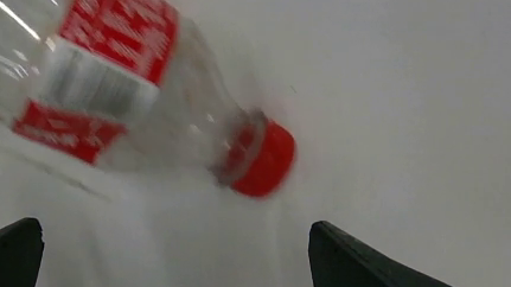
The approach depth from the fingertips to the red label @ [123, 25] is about 3 centimetres.
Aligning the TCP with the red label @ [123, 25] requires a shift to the left.
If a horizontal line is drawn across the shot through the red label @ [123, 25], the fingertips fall below it.
